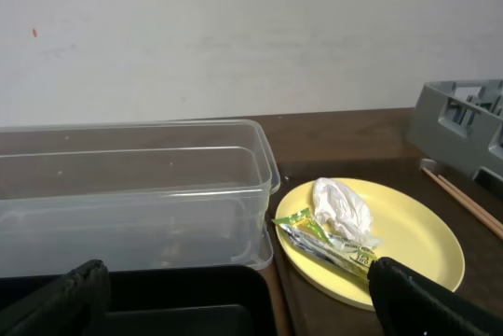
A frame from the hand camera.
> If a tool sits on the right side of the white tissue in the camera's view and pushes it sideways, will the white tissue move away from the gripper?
no
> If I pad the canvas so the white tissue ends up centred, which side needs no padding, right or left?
left
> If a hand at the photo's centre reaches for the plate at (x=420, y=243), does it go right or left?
right
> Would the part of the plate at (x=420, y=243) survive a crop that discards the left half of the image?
yes
